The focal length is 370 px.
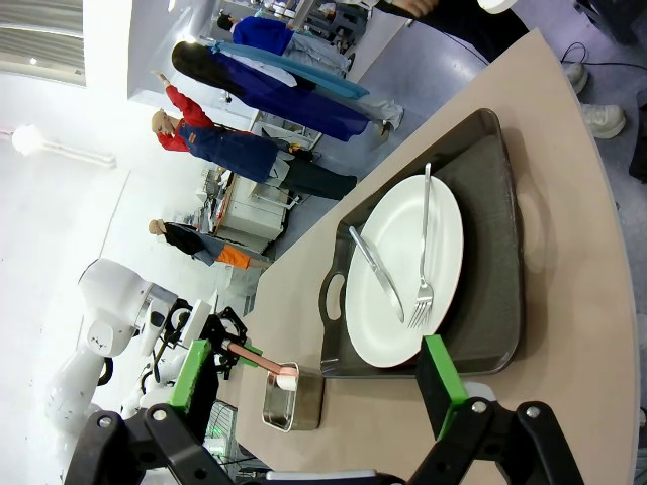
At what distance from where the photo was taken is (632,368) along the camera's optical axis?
184 mm

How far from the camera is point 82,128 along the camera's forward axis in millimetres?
4302

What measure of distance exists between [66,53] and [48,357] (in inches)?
156.22

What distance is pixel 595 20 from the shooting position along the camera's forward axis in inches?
37.49

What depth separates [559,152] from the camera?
0.296m

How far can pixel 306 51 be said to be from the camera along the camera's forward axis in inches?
113.52

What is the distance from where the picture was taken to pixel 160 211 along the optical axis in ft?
16.656

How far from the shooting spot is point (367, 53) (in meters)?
3.243

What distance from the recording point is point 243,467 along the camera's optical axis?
6.118 ft

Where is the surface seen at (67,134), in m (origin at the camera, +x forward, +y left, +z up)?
(4.292, 3.797, 1.690)

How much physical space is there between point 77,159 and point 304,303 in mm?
5431

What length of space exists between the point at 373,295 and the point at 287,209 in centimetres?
399.0

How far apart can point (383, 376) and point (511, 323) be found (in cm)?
19.5

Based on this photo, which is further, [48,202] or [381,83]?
[48,202]

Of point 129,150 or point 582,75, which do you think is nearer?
point 582,75

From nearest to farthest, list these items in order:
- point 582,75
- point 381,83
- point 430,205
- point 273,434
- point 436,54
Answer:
point 430,205 < point 273,434 < point 582,75 < point 436,54 < point 381,83

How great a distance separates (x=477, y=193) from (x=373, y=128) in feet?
8.124

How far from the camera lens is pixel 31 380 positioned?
3.559m

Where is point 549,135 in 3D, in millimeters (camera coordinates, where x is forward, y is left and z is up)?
(310, -227, 115)

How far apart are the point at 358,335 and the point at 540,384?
0.961ft

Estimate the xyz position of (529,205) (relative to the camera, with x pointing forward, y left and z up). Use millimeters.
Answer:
(322, -202, 43)

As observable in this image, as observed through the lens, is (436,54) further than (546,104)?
Yes

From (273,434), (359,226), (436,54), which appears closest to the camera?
(359,226)
